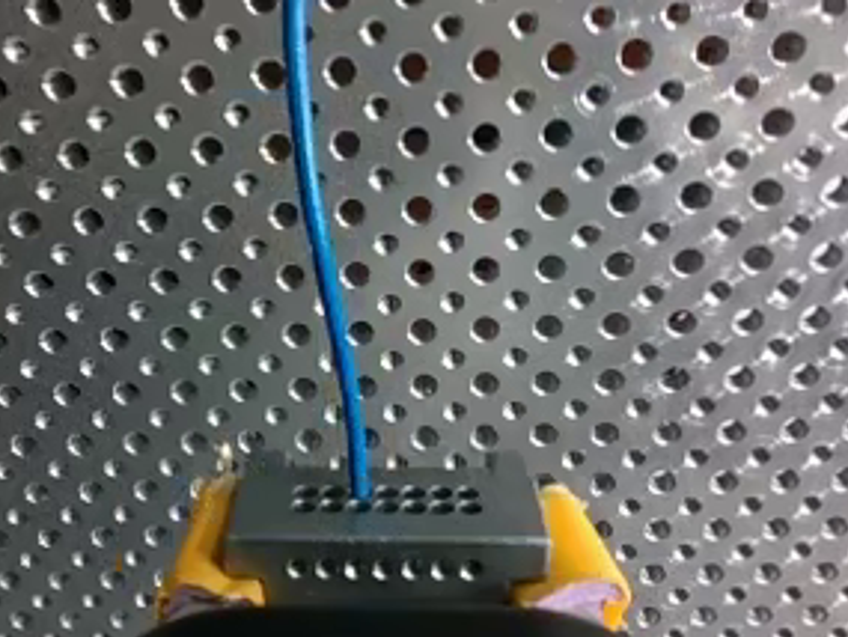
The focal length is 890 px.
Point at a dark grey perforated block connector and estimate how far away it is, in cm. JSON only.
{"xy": [438, 543], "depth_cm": 11.1}
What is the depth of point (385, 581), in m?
0.114
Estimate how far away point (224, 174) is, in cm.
26.6
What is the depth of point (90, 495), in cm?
32.6
